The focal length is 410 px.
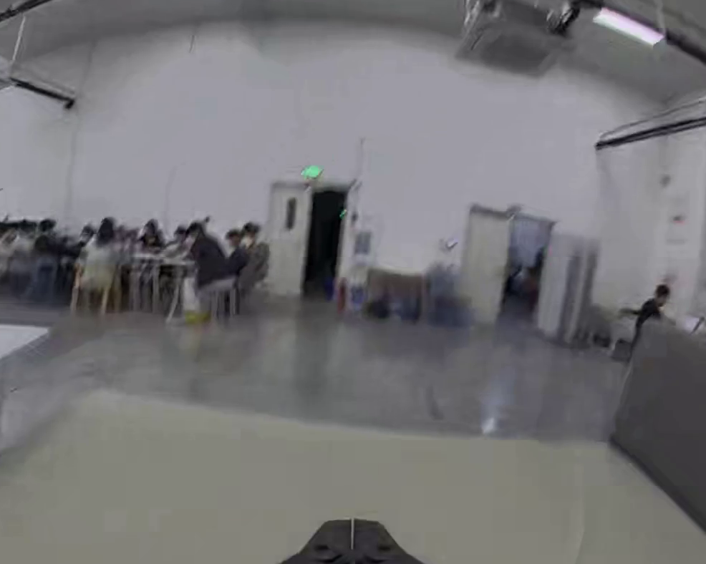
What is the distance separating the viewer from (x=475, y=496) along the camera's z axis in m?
0.924

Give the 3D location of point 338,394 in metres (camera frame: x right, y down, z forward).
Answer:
(-0.111, 0.837, 2.944)

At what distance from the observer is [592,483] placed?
1000mm

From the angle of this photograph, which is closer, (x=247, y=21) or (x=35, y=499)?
(x=35, y=499)

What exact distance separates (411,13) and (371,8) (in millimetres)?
684

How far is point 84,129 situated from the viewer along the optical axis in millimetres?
6936

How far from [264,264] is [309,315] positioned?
105.3 cm

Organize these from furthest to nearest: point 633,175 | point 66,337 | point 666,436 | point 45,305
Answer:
point 633,175
point 45,305
point 66,337
point 666,436

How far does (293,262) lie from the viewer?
731.9 cm

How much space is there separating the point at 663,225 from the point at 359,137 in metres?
6.307

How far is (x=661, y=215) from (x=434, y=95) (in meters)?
5.216

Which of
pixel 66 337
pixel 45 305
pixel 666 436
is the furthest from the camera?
pixel 45 305

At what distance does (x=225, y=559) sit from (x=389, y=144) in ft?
23.513

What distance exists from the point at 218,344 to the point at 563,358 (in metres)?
4.676

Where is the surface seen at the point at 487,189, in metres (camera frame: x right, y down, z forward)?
(2.431, -1.744, 7.108)

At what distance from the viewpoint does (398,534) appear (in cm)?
74.9

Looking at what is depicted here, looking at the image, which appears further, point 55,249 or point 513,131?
point 513,131

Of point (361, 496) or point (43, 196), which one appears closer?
point (361, 496)

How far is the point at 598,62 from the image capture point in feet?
20.518

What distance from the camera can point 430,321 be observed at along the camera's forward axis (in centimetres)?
658.1

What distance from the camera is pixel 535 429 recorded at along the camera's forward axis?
8.600 ft

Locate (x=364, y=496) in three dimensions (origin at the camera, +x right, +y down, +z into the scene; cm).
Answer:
(2.7, 51.6, 88.8)

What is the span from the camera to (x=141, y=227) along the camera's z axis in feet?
23.576
